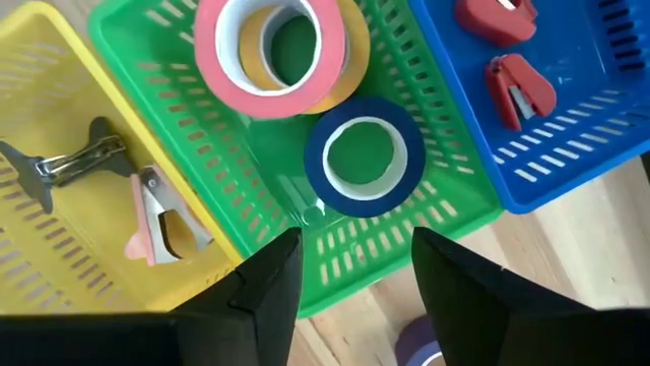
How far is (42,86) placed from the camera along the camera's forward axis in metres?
0.157

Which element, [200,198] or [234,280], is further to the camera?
[200,198]

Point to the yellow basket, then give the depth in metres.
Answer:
(42, 121), 0.182 metres

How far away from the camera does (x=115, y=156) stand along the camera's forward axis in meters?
0.182

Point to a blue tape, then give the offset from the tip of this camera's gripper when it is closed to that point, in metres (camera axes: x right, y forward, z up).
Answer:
[358, 158], offset (0.005, 0.080, 0.033)

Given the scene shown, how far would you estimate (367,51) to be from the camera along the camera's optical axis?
0.499 feet

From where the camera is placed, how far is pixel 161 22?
0.138m

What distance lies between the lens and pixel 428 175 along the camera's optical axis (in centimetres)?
18.0

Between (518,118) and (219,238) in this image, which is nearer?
(219,238)

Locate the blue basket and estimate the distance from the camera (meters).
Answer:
(569,132), 0.163 meters

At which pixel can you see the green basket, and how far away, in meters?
[183, 153], 0.137 meters

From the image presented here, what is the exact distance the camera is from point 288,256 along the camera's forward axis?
8.3cm

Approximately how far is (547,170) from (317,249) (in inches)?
4.73

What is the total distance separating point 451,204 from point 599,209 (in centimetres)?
11.9

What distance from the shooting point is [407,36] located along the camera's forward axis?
0.133 metres

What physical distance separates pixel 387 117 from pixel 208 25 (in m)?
0.087

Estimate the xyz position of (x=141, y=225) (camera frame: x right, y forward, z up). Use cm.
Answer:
(-10.4, 18.1, -2.3)

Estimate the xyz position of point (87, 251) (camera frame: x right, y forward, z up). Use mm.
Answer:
(-149, 201, -42)

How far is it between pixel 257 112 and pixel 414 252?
0.268 ft

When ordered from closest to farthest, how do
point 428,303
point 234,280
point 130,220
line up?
point 234,280 → point 428,303 → point 130,220

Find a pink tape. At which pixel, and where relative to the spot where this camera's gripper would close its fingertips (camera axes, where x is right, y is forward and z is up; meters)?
(271, 41), offset (-0.040, 0.056, 0.090)

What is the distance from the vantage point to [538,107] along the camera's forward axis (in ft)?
0.547
